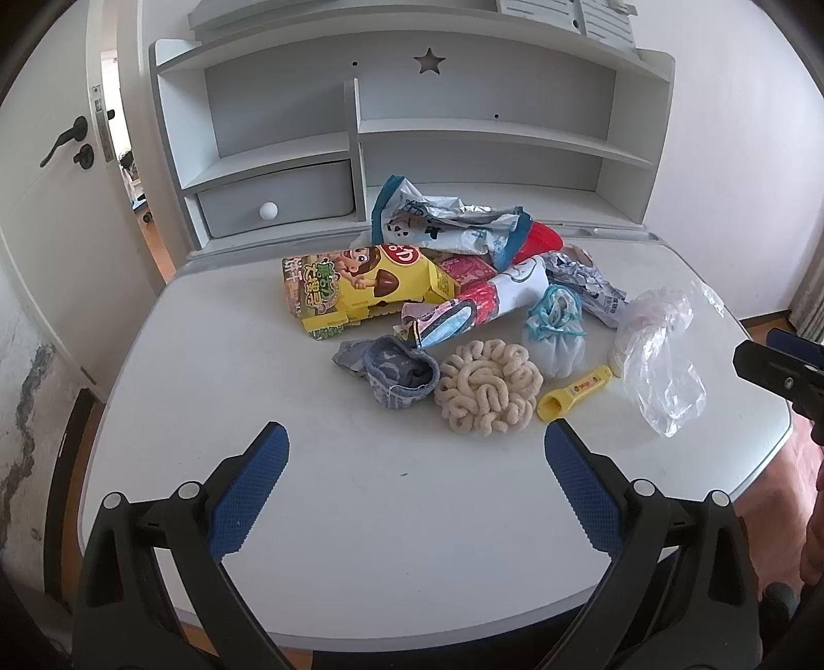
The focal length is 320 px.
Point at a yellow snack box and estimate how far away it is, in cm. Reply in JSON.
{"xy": [336, 289], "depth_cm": 26.1}
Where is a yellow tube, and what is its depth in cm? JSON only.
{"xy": [559, 401], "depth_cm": 20.8}
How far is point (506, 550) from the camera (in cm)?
14.8
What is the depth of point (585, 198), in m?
0.516
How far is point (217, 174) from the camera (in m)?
0.339
